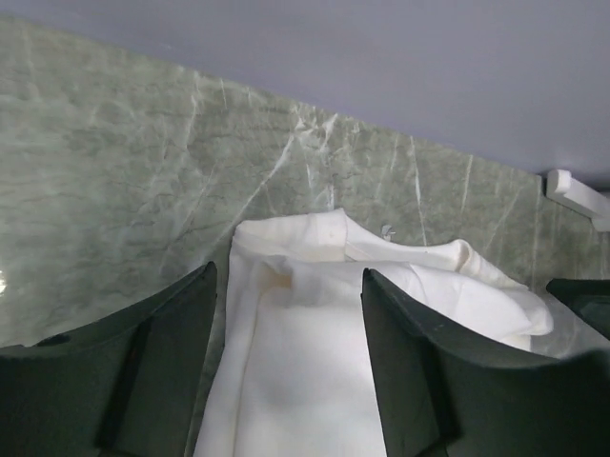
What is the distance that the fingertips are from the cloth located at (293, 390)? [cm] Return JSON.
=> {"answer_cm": 9.3}
